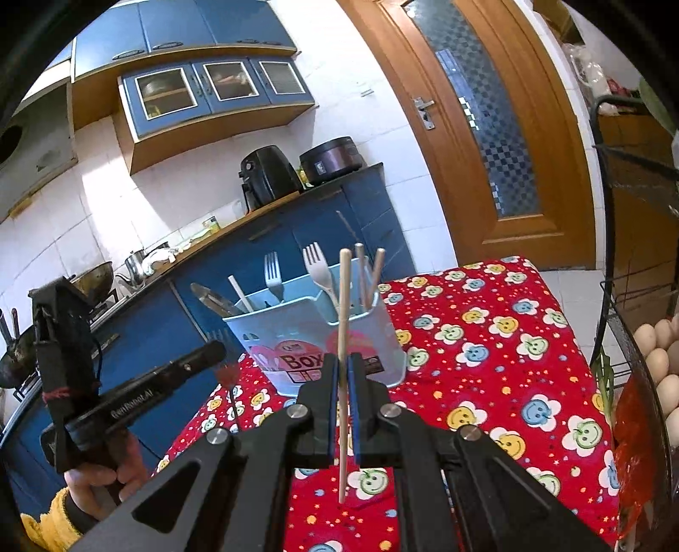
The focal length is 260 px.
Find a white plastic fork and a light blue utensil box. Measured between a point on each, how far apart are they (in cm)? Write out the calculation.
White plastic fork: pixel (314, 259), depth ≈ 30.2 cm
Light blue utensil box: pixel (288, 338), depth ≈ 27.7 cm
Gap across the image ≈ 9.2 cm
Depth gap = 30.2 − 27.7 = 2.5 cm
Straight-line distance = √(gap across the image² + depth gap²) = √(9.2² + 2.5²) = 9.5 cm
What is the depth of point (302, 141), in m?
1.542
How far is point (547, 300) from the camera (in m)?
0.271
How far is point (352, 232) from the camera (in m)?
1.199
